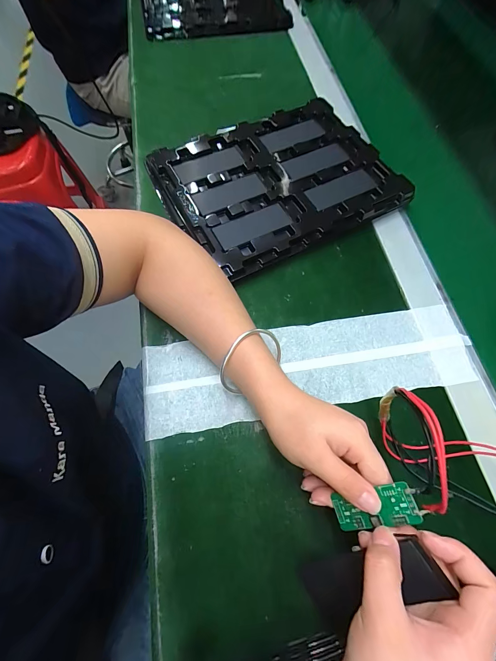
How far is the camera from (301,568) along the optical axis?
0.746ft

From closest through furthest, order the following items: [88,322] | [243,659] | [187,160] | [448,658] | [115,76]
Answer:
[448,658] < [243,659] < [187,160] < [88,322] < [115,76]

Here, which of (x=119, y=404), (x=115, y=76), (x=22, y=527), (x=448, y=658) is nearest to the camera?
(x=448, y=658)

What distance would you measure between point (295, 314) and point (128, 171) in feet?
4.983

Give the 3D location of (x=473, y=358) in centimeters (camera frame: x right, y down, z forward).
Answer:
(24.2, 3.0, 30.3)

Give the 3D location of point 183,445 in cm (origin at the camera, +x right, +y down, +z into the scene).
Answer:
(-6.0, 10.7, 26.3)

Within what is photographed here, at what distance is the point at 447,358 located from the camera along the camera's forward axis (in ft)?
0.978

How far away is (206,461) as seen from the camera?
0.849 ft

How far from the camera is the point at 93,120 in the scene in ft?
3.279

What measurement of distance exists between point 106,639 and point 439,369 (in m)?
0.511

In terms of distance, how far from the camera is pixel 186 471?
0.255 m

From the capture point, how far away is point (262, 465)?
258 millimetres

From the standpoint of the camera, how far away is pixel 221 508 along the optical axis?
0.804 feet

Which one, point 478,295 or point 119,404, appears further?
point 478,295

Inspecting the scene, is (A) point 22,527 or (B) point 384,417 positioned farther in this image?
(B) point 384,417

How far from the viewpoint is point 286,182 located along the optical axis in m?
0.350

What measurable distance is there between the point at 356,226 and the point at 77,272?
30.8 centimetres

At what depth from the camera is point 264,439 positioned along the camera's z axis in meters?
0.267

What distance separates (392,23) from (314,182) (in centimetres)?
66.8

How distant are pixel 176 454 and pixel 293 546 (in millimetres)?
125

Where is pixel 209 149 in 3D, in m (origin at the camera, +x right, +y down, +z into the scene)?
(-0.053, -0.248, 0.387)

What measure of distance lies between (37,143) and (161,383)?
89.5 centimetres

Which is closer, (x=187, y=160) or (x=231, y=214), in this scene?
(x=231, y=214)
